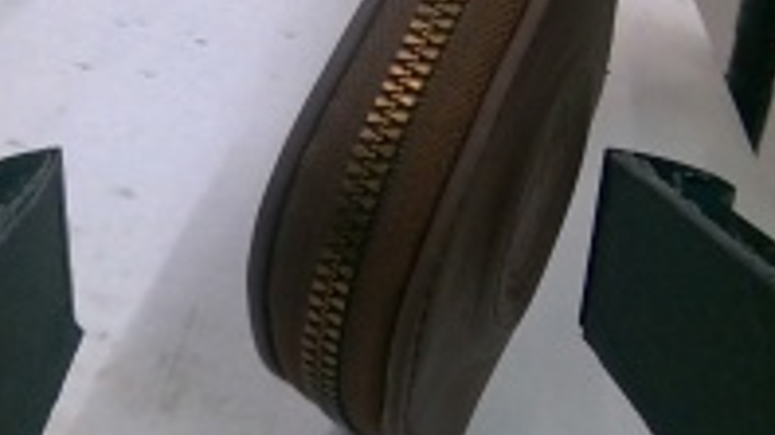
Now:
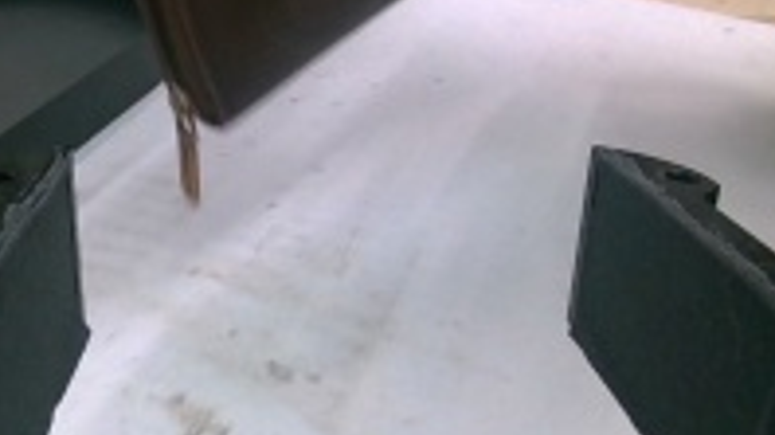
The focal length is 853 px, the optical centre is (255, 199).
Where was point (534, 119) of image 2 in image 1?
hidden
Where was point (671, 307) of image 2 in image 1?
on the gripper
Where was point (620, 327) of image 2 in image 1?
on the gripper
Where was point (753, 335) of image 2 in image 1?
on the gripper
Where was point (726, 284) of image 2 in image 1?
on the gripper
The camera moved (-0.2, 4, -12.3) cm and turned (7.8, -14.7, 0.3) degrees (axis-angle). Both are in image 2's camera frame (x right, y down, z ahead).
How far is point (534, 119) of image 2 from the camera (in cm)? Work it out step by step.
Same point in image 1: hidden, so can't triangulate
Depth by eye ≈ 38.4 cm
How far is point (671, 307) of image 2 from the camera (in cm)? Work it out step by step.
Same point in image 1: it moves with the camera, so can't triangulate
Depth by eye ≈ 8.8 cm
